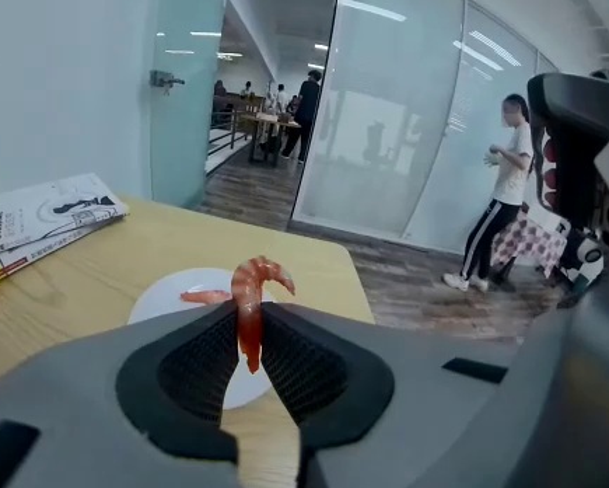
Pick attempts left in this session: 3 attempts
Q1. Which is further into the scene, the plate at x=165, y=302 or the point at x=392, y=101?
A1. The point at x=392, y=101

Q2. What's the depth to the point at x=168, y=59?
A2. 0.64 m

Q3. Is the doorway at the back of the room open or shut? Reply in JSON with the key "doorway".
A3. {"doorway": "open"}

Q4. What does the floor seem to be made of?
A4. Wood or wood-look planks

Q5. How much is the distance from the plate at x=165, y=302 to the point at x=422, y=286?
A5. 1.82 m

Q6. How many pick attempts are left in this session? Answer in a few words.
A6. 3 attempts

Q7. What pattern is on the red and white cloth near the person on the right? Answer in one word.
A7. Checkered

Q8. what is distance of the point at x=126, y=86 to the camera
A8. 0.53 m

